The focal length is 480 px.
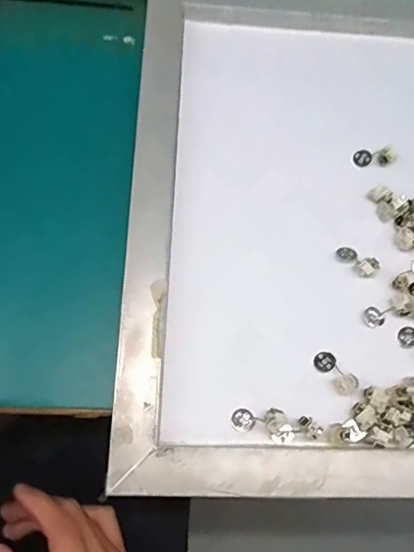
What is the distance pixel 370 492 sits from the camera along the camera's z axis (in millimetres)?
294

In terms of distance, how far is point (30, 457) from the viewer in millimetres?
518

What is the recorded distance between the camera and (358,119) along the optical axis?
44.6 centimetres

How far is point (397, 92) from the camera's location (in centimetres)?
44.3

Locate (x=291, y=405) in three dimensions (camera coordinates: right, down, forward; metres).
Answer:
(0.066, 0.101, 0.367)

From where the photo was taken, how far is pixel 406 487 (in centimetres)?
29.5

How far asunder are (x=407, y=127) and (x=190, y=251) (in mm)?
245

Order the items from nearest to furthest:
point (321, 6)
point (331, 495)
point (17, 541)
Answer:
point (331, 495), point (17, 541), point (321, 6)

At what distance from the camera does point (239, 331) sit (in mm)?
390

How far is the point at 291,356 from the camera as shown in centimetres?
38.0

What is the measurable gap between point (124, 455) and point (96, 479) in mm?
256

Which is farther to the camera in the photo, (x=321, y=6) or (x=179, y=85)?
(x=321, y=6)

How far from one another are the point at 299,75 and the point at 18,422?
45.2 centimetres

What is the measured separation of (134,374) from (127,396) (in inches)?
0.59

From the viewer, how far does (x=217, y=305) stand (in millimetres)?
392

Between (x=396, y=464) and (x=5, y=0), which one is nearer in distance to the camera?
(x=396, y=464)

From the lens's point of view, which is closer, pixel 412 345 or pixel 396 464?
pixel 396 464

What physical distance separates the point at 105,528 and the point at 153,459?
0.099 meters

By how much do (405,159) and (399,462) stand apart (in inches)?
11.31

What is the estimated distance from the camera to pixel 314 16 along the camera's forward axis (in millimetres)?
425

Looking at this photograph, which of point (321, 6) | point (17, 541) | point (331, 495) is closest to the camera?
point (331, 495)

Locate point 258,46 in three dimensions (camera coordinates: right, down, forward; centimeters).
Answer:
(4.4, -19.5, 41.3)

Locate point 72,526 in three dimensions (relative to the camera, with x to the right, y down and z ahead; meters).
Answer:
(-0.087, 0.163, 0.308)
